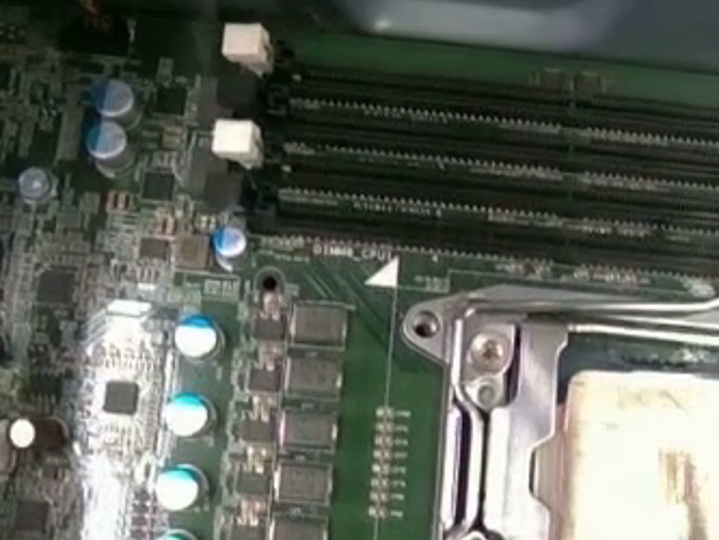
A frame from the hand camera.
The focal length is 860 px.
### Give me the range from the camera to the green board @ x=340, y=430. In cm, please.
~17 centimetres.

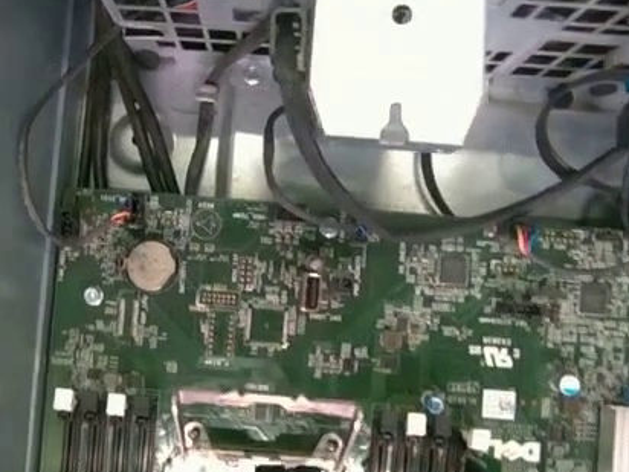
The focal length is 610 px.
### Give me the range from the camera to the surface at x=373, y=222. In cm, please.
~22 centimetres.

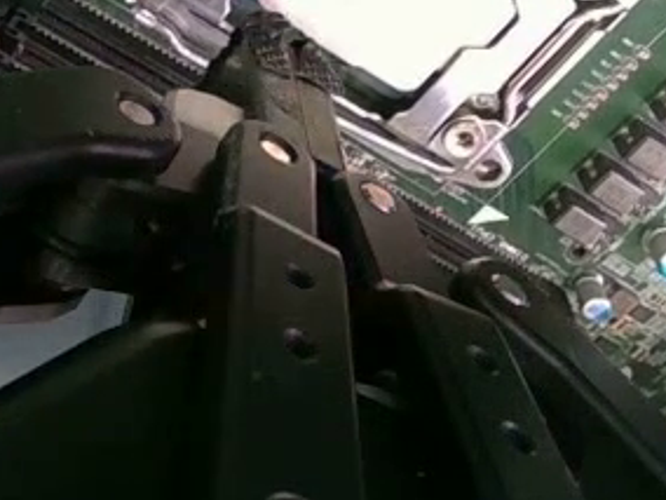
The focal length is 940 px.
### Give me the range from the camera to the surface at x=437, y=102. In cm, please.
~19 centimetres.

